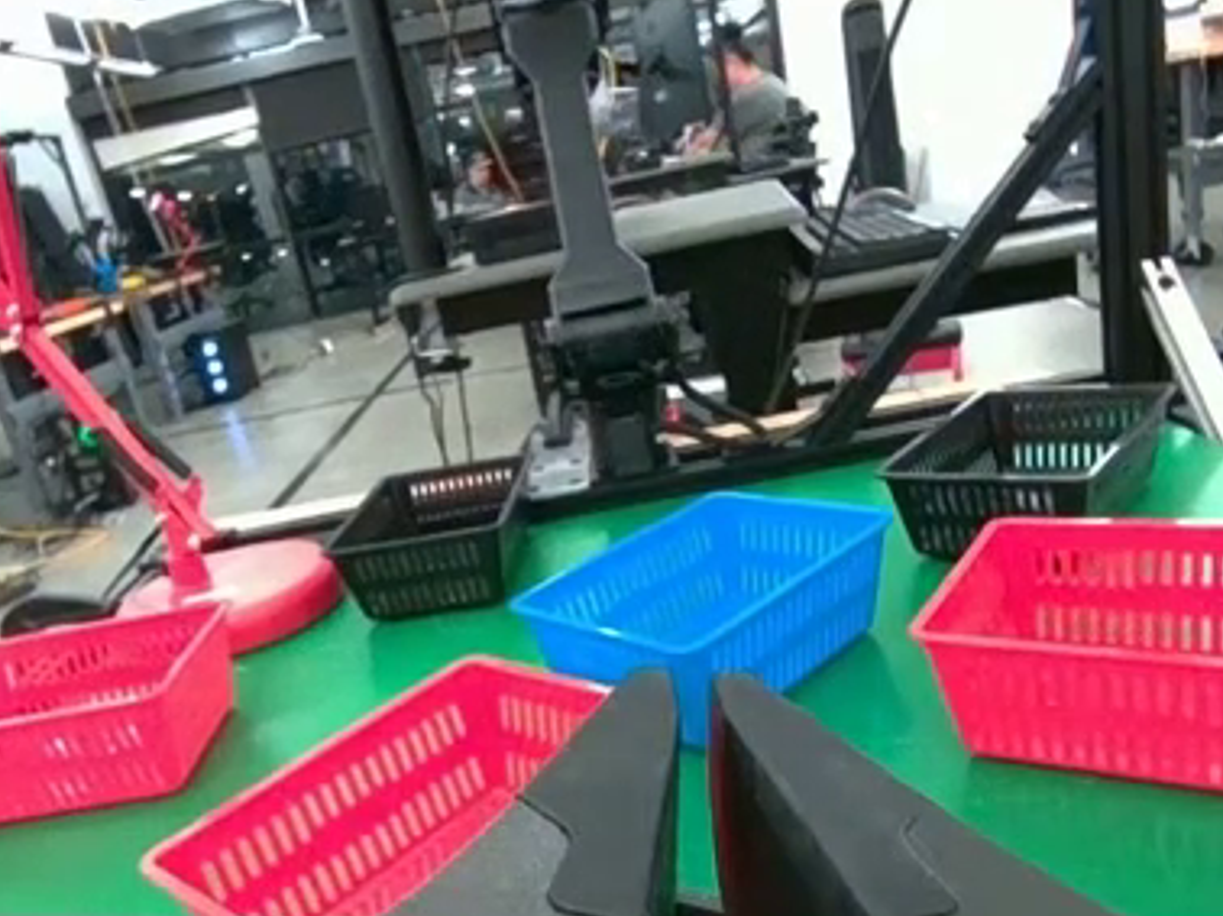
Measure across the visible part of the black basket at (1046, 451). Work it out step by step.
Real size ≈ 14.6 cm
Edges: (895, 496), (1163, 421)
Size in pixels = sqrt((1163 - 895)^2 + (496 - 421)^2) = 278 px
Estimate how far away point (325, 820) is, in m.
0.377
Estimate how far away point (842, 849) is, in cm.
6.8
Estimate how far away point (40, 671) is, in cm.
56.1
